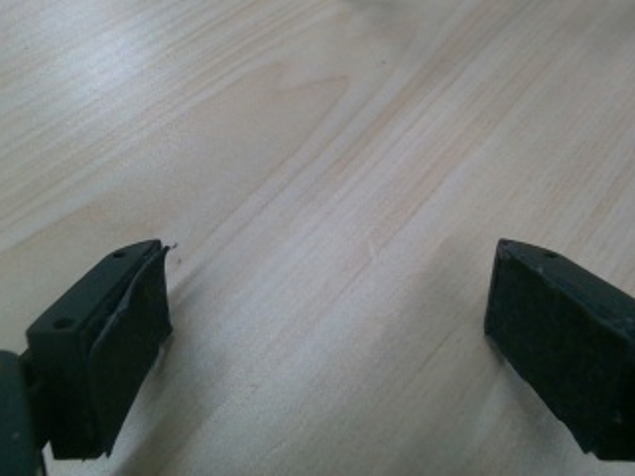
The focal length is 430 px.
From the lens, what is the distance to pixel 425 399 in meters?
0.099

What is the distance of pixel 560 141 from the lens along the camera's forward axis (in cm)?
14.0

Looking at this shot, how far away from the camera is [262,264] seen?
0.112 metres

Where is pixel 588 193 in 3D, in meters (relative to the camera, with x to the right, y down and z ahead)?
(0.078, -0.013, 0.130)

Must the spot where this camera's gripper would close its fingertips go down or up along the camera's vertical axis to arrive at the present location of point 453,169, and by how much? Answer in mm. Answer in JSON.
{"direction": "up", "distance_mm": 28}

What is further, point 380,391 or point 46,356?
point 380,391

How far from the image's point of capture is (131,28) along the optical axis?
0.507 feet

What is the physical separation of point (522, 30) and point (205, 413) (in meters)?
0.170

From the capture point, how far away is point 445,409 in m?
0.098

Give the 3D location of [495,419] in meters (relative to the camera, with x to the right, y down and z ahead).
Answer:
(0.039, 0.040, 0.098)

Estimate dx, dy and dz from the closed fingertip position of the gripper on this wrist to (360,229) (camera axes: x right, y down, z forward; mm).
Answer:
(11, -10, 5)

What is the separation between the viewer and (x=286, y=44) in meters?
0.155

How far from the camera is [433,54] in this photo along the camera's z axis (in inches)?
6.17

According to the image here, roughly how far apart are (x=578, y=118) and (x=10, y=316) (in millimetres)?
176

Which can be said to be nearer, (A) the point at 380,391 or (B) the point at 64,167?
(A) the point at 380,391

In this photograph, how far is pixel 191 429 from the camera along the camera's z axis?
9.2 centimetres

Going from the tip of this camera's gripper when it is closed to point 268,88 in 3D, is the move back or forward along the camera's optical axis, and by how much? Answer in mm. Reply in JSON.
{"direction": "forward", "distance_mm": 30}

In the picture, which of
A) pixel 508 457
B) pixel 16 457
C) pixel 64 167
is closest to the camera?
pixel 16 457

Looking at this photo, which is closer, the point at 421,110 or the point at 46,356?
the point at 46,356

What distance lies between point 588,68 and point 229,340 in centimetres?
15.3

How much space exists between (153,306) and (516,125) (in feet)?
0.403

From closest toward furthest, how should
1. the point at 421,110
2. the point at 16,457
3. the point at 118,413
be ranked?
1. the point at 16,457
2. the point at 118,413
3. the point at 421,110

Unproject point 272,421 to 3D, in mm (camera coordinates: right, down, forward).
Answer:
(-10, 40, 94)

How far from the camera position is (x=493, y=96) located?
0.148m

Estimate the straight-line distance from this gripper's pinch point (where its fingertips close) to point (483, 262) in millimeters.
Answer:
43

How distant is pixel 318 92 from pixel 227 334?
0.282ft

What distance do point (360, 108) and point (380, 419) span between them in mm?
94
